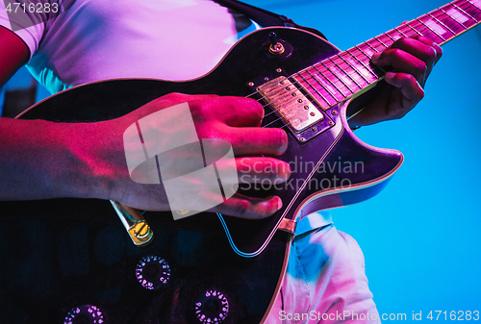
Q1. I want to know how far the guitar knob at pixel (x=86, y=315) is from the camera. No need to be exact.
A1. 8 in

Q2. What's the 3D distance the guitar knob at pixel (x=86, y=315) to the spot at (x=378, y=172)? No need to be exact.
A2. 10 in

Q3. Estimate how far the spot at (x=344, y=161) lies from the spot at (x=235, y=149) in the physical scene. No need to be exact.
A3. 5 in

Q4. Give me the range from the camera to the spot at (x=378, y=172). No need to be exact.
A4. 11 in

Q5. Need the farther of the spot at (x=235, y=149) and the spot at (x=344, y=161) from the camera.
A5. the spot at (x=344, y=161)

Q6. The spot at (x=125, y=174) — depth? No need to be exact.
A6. 8 in

